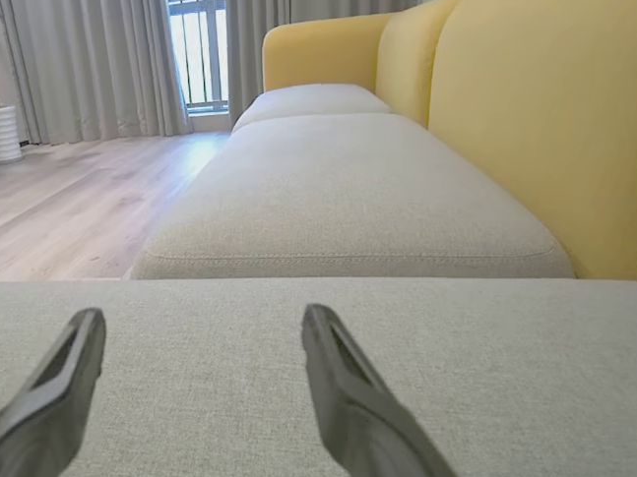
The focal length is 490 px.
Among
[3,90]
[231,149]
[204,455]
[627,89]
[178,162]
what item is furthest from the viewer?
[3,90]

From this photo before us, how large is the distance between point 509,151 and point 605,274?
34.6 cm

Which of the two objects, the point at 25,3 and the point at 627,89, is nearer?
the point at 627,89

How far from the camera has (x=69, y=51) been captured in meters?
3.48

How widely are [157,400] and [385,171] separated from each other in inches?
26.37

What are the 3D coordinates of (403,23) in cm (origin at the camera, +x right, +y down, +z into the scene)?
(31.3, -84.0, 210.9)

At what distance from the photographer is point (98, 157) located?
296.4cm

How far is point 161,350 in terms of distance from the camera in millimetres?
319

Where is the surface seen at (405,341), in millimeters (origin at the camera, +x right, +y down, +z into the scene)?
(57, 71, 348)

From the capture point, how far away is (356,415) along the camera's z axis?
3.05 inches

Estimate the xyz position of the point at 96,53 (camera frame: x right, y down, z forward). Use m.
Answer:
(-1.644, -1.413, 3.499)

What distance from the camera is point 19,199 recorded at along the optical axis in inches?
83.40

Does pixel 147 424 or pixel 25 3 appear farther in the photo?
pixel 25 3

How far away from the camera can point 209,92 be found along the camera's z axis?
12.438 ft

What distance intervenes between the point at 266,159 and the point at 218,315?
0.63 metres

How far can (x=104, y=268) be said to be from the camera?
53.66 inches

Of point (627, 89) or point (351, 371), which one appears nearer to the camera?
point (351, 371)

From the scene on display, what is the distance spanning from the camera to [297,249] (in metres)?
0.63

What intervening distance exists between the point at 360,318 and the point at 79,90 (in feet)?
12.77

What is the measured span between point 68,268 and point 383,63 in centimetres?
176.6

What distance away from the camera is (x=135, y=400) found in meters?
0.27

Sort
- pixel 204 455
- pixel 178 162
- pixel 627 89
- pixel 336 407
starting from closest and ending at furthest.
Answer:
1. pixel 336 407
2. pixel 204 455
3. pixel 627 89
4. pixel 178 162

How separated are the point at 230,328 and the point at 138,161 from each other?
2.69m
